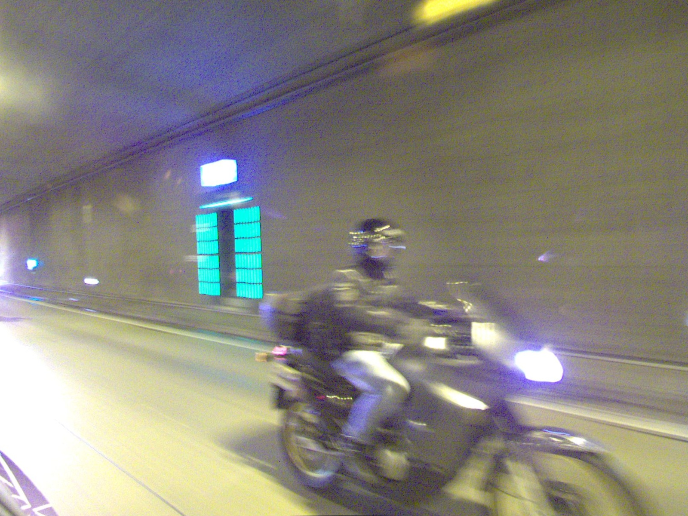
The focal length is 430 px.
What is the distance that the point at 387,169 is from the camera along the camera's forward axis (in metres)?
7.55

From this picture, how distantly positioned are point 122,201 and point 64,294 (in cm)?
609

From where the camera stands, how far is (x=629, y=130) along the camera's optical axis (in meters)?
5.21

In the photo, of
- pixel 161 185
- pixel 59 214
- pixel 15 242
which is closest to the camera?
pixel 161 185

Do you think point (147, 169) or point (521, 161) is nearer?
point (521, 161)

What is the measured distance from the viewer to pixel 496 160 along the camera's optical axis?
20.5 feet

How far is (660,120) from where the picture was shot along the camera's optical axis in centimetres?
500

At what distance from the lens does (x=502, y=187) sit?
6.24m

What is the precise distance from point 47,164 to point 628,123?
19.5m

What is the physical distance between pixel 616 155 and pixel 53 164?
62.0 feet

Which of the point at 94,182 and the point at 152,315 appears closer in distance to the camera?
the point at 152,315

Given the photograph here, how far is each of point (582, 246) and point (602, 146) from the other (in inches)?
49.3

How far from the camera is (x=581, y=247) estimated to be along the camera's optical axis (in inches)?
221

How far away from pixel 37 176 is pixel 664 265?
2275 centimetres

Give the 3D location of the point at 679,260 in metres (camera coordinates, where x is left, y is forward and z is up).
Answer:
(-3.91, 4.97, -0.02)

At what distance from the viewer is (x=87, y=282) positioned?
17908 mm

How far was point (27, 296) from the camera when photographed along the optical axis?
18853 mm

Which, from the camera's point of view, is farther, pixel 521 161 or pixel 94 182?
pixel 94 182

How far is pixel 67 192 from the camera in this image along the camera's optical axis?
1912cm

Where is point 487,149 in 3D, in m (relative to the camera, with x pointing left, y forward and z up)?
(-2.14, 6.35, 1.56)

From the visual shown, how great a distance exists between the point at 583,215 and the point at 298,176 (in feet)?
18.0

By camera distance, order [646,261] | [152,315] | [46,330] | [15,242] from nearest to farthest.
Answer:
[646,261] < [46,330] < [152,315] < [15,242]

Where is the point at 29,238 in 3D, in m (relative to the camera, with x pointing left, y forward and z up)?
(17.49, 24.05, 1.08)
